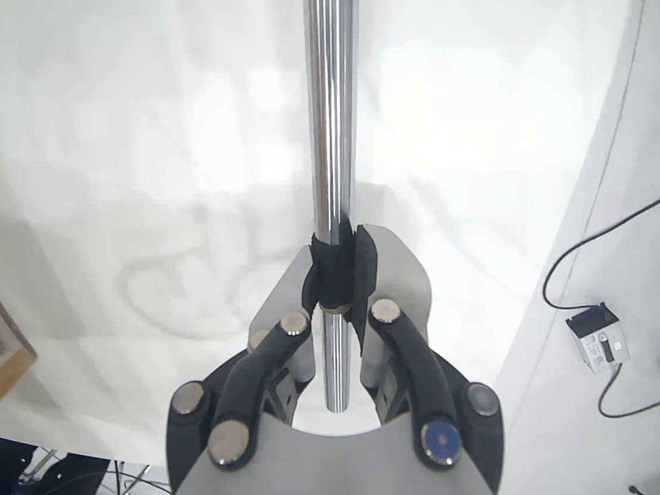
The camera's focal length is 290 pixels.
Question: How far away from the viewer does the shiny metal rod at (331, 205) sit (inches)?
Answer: 3.9 inches

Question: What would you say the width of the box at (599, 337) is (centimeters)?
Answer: 13.6 centimeters

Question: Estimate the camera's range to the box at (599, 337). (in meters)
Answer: 0.804 meters

